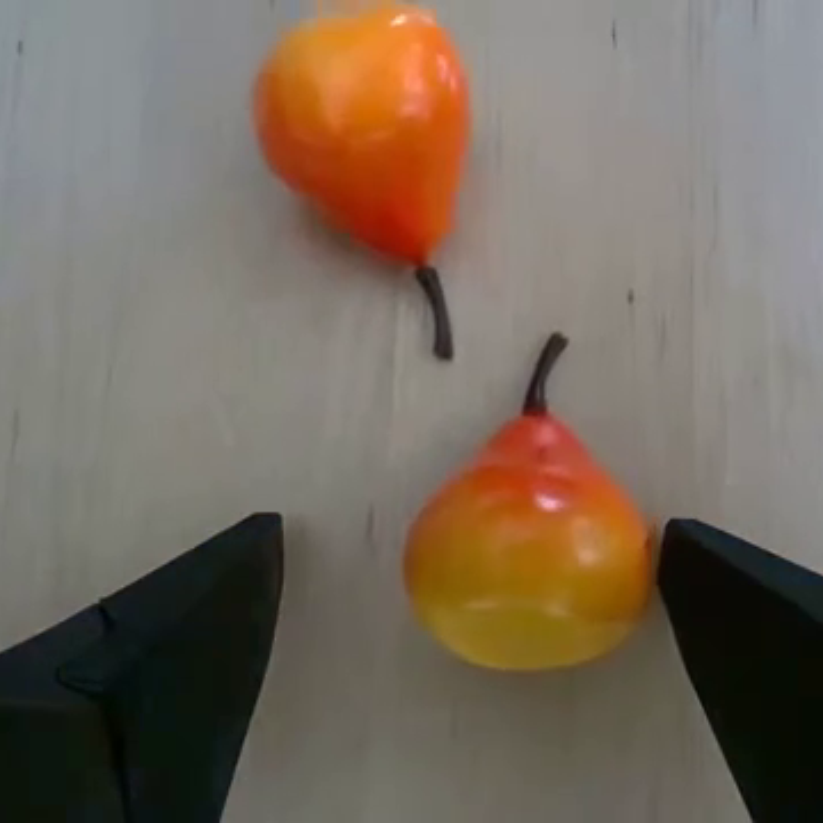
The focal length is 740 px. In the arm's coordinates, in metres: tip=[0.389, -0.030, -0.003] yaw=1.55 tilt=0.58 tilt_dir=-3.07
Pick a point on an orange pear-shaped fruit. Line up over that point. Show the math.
Orange pear-shaped fruit: pixel (529, 563)
Spot straight below the gripper: (470, 548)
Gap right in the image ~ 0.006 m
Gap up in the image ~ -0.004 m
Image right, in the arm's axes = (cos(yaw), sin(yaw)) = (cos(1.55), sin(1.55)) = (0.021, 1.000)
Image up, in the arm's axes = (-sin(yaw), cos(yaw)) = (-1.000, 0.021)
Move = gap right * image right + gap up * image up = 0.006 * (0.021, 1.000) + (-0.004) * (-1.000, 0.021) = (0.004, 0.006) m
Goal = tip + move = (0.389, -0.030) + (0.004, 0.006) = (0.393, -0.024) m
Length of the move = sqrt(0.004**2 + 0.006**2) = 0.007 m
Already lined up (within 0.02 m)? 0.007 < 0.02, so yes
